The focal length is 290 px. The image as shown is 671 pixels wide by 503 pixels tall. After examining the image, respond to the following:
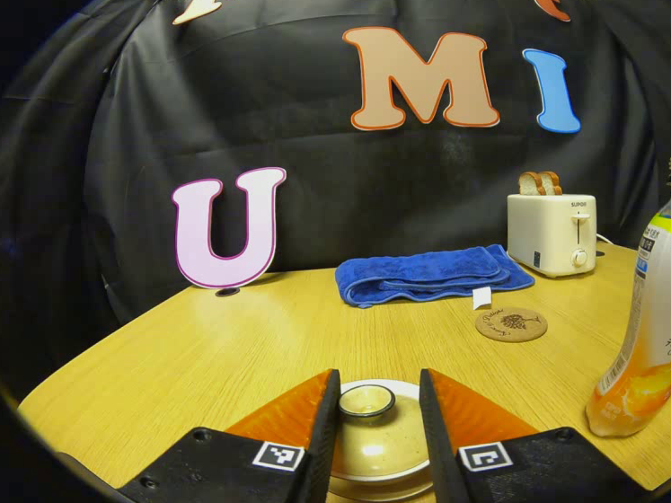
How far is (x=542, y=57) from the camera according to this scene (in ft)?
1.43

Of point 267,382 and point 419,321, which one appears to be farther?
point 419,321

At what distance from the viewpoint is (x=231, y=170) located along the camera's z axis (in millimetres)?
630

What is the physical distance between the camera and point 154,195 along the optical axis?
2.047 feet

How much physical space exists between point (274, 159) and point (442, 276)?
17.98 inches

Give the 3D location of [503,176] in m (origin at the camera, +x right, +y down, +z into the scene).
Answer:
(0.381, -0.201, 0.560)

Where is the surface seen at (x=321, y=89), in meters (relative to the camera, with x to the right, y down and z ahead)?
(-0.047, -0.415, 0.557)

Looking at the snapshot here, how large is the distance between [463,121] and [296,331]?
579 mm

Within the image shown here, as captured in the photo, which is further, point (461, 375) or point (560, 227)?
point (560, 227)

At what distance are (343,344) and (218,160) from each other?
0.56 meters

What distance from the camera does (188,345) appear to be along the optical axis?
0.34 meters

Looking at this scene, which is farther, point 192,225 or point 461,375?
point 192,225

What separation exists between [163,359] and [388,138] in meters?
0.61

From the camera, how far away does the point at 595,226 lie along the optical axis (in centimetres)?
34.4

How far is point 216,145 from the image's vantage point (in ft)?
2.02

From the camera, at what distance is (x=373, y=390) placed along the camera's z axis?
12.4 centimetres

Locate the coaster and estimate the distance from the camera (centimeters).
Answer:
(510, 323), 27.3 centimeters

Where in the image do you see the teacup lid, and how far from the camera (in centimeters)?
(366,403), 11.6 centimeters

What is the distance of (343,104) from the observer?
1.839ft
